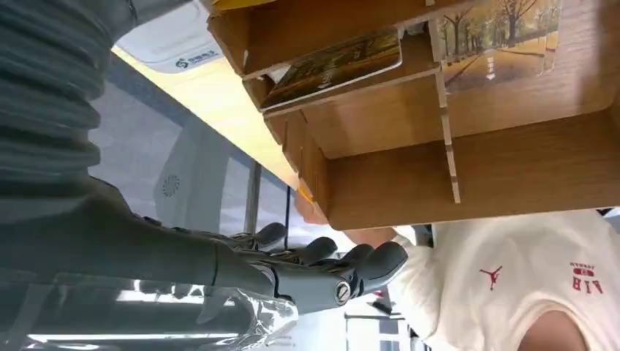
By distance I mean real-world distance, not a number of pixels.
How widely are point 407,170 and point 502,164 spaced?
63 millimetres

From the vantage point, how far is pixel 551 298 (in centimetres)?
70.6

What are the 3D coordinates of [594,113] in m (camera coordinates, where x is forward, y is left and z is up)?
(0.203, -0.183, 0.041)

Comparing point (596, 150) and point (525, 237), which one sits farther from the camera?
point (525, 237)

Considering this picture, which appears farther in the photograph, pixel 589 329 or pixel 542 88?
pixel 589 329

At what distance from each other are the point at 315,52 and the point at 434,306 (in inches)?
31.49

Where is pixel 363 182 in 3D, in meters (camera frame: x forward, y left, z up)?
(0.252, -0.042, -0.004)

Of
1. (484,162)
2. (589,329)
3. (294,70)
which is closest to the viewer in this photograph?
(294,70)

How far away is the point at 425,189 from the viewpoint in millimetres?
230

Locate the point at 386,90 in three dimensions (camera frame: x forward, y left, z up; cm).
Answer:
(21.1, -5.1, 5.8)

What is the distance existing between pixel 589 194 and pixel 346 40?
17.3 centimetres

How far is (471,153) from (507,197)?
39 millimetres

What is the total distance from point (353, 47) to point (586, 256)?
34.76 inches

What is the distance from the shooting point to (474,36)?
0.180 metres

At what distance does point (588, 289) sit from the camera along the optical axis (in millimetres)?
706

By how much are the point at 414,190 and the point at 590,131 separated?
0.115m

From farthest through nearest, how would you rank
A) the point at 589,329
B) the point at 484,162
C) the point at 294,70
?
1. the point at 589,329
2. the point at 484,162
3. the point at 294,70

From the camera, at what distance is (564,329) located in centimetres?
68.8

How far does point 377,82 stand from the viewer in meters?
0.159

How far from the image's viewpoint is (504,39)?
178 millimetres

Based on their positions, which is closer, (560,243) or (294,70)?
(294,70)

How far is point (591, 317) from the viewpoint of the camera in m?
0.691

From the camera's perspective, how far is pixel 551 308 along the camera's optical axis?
699 millimetres
